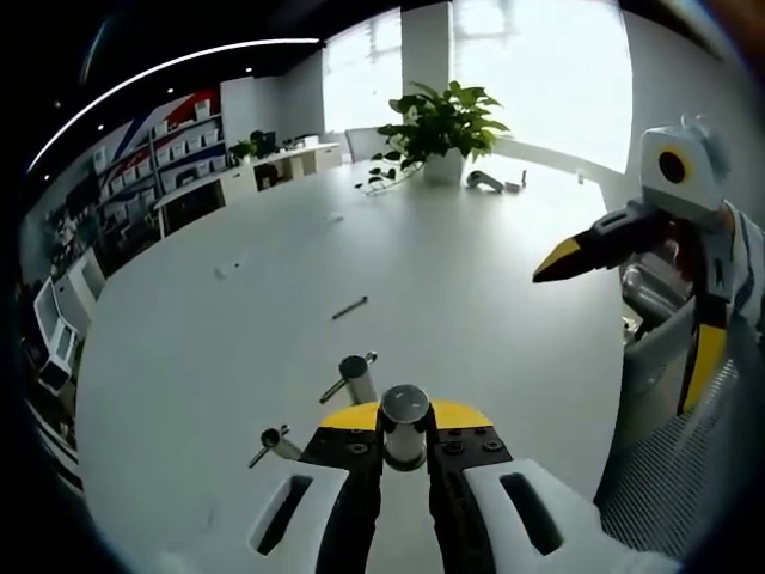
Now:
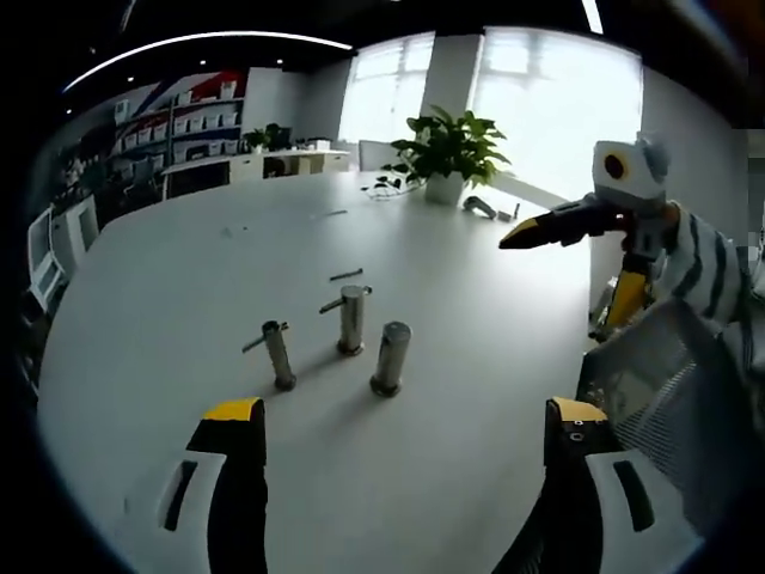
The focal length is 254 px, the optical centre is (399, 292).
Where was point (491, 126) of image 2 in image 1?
[482, 93]
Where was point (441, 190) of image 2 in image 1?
[440, 170]
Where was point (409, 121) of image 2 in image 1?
[392, 103]
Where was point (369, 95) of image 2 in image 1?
[347, 82]
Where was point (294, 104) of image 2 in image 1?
[273, 107]
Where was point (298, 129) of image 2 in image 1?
[282, 131]
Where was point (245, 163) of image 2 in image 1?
[236, 177]
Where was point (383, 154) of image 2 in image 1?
[373, 139]
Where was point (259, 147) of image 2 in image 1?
[247, 158]
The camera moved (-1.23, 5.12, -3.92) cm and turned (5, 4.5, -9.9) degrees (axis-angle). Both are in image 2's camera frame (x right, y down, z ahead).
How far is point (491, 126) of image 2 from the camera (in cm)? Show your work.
Same point in image 1: (482, 93)
Lens distortion: too large to triangulate
Depth: about 65.5 cm
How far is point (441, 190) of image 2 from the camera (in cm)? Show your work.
Same point in image 1: (440, 170)
Lens distortion: too large to triangulate
Depth: about 82.8 cm
